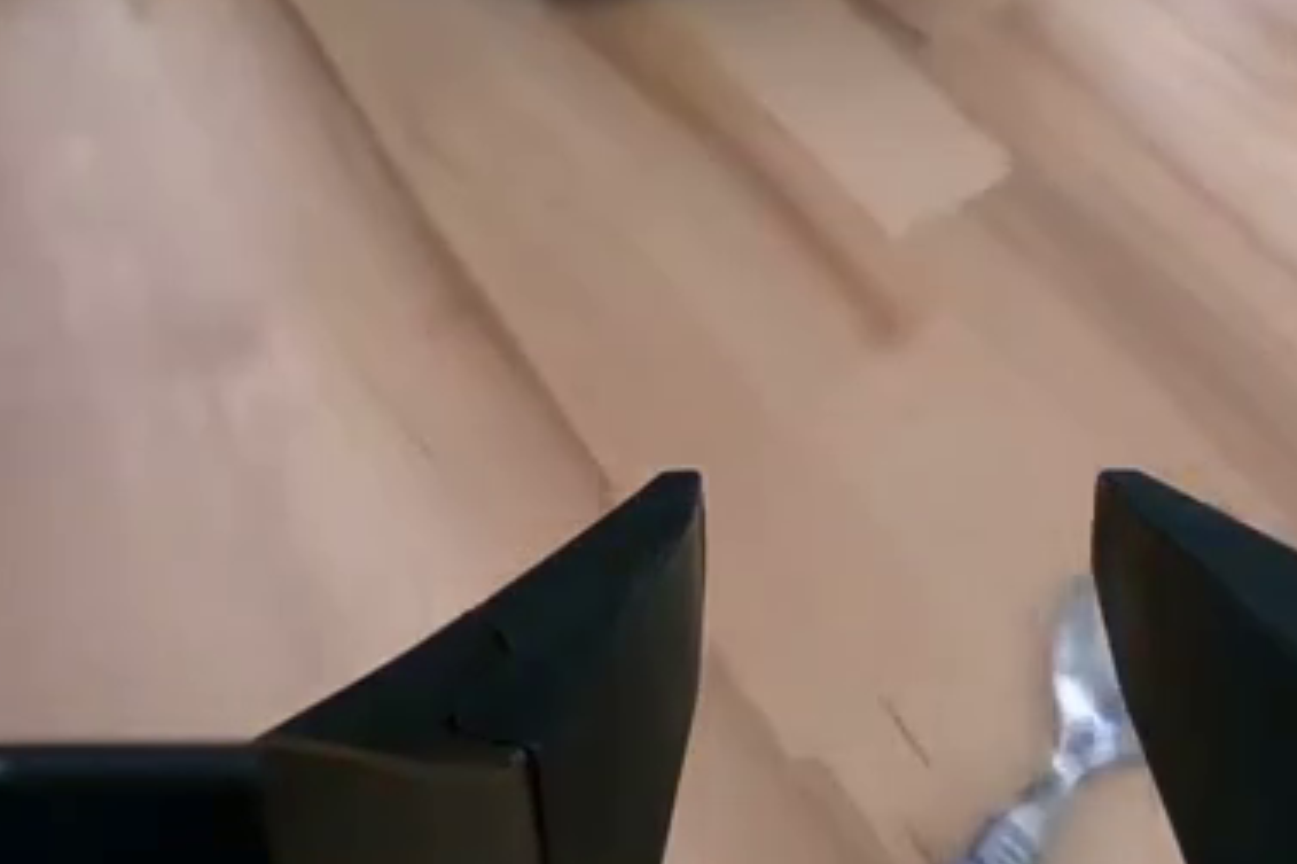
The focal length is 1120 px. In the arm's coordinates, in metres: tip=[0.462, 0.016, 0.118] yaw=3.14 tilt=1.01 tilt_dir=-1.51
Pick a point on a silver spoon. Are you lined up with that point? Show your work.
Silver spoon: at (1088, 703)
Going straight down, the gripper lands at: (939, 816)
Gap right in the image ≈ 0.030 m
Gap up in the image ≈ 0.019 m
Image right, in the arm's axes = (cos(yaw), sin(yaw)) = (cos(3.14), sin(3.14)) = (-1.000, 0.002)
Image up, in the arm's axes = (-sin(yaw), cos(yaw)) = (-0.002, -1.000)
Move = gap right × image right + gap up × image up = 0.030 × (-1.000, 0.002) + 0.019 × (-0.002, -1.000) = (-0.030, -0.019) m
New position = tip + move = (0.462, 0.016) + (-0.030, -0.019) = (0.432, -0.003) m
Distance to move = √((-0.030)² + (-0.019)²) = 0.036 m
Lined up (within 0.02 m)? 0.036 ≥ 0.02, so no
